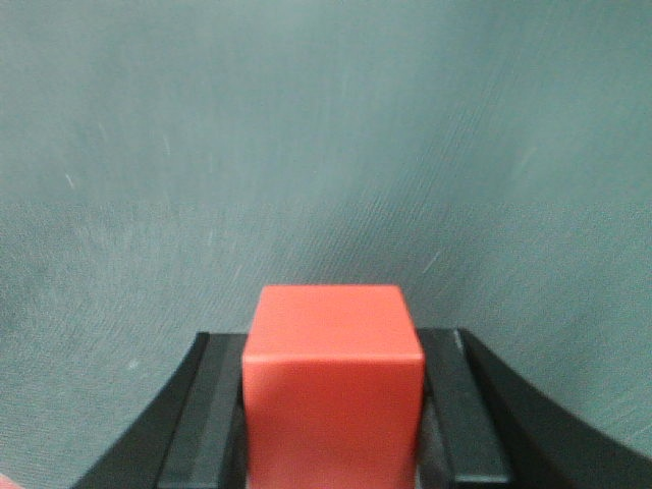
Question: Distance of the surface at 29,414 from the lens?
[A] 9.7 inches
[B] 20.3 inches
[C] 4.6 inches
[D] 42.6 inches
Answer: A

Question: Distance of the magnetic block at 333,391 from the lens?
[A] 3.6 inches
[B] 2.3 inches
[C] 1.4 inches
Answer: A

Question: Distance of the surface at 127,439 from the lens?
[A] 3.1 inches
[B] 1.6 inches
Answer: A

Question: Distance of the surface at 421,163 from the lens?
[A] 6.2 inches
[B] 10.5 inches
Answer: B

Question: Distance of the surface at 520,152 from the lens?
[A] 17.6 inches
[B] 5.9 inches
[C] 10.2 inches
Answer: C

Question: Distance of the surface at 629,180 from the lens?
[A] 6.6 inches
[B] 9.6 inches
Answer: B

